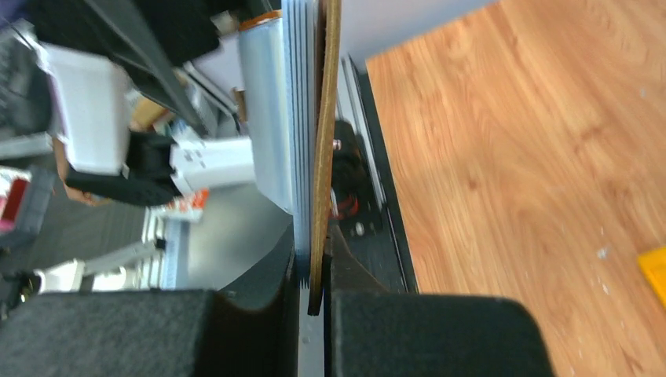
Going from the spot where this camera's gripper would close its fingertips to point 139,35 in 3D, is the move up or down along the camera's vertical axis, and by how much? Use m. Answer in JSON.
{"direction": "up", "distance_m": 0.092}

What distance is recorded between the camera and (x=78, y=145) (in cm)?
36.5

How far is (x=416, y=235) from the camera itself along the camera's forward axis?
0.511 m

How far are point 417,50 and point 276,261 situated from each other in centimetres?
65.7

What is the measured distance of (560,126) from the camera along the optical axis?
0.481 m

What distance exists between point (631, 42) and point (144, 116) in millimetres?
963

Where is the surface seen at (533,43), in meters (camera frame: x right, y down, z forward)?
(0.336, -0.236, 0.552)

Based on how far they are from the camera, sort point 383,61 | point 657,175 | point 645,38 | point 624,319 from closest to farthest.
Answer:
1. point 624,319
2. point 657,175
3. point 645,38
4. point 383,61

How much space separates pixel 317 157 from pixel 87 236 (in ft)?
9.629

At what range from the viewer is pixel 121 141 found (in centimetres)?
38.2

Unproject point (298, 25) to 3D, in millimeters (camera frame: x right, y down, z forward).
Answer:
(-8, -40, 83)

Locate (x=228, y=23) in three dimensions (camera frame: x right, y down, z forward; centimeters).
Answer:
(-6.7, -10.8, 22.2)

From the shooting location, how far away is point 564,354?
1.241ft

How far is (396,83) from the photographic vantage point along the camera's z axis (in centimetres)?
64.9

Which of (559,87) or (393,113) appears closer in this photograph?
(559,87)

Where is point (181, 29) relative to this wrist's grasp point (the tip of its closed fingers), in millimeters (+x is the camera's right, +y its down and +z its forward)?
(-84, -115, 55)

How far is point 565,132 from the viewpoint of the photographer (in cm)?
47.4

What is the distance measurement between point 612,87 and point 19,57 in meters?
0.840

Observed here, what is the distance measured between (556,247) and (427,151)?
230 millimetres

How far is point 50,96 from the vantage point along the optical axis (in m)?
0.442

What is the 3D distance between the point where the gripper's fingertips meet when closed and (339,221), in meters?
0.424

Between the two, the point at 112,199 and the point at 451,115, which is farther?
the point at 451,115

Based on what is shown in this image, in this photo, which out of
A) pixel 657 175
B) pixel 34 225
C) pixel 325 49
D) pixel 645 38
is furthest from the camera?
pixel 34 225

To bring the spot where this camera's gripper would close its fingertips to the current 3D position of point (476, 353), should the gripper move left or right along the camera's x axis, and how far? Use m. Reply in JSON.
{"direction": "right", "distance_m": 0.019}

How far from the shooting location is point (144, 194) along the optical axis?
1.457 ft

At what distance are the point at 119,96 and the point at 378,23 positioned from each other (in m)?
0.514

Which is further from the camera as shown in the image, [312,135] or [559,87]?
[559,87]
